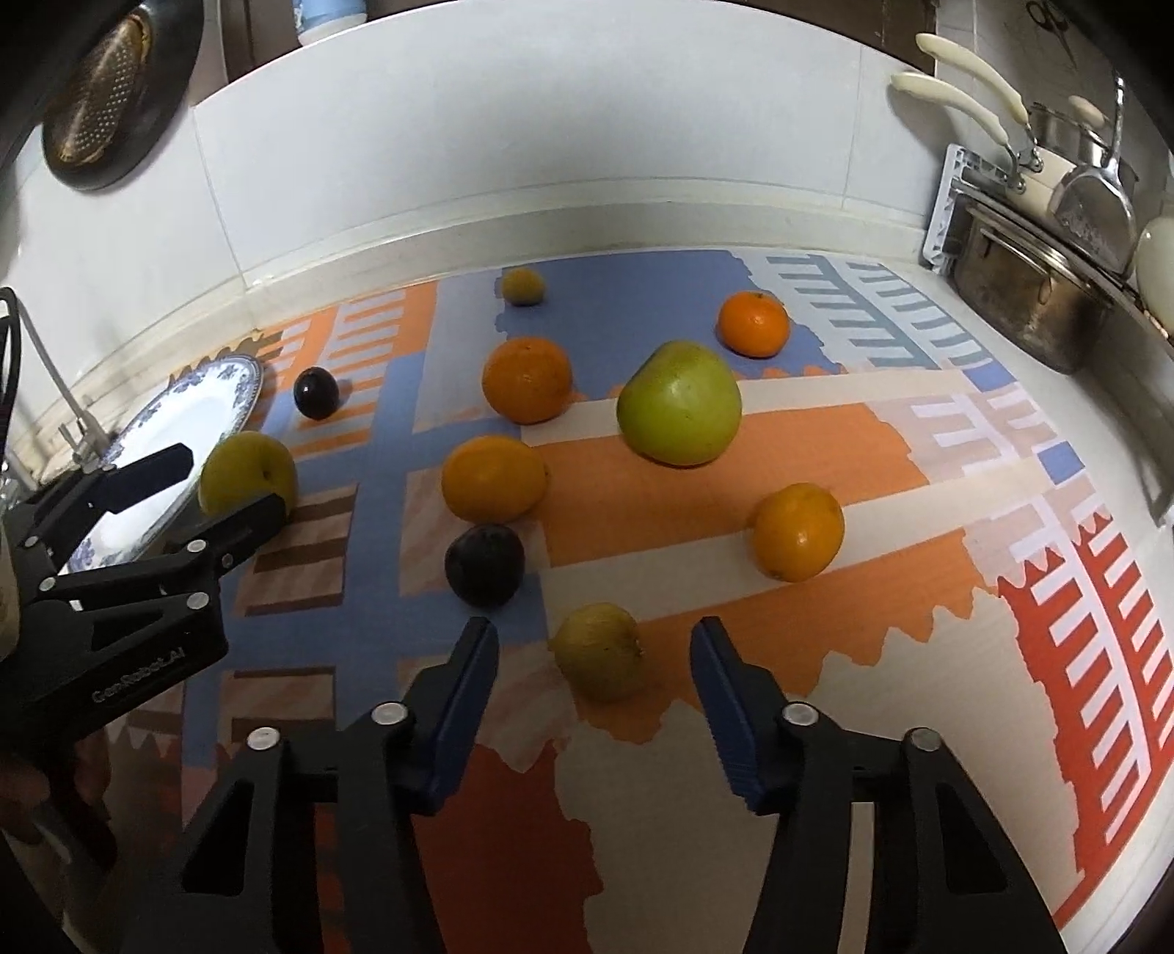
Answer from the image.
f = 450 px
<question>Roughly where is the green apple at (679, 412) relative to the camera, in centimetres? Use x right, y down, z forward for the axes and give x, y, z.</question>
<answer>[3.0, -3.3, 15.6]</answer>
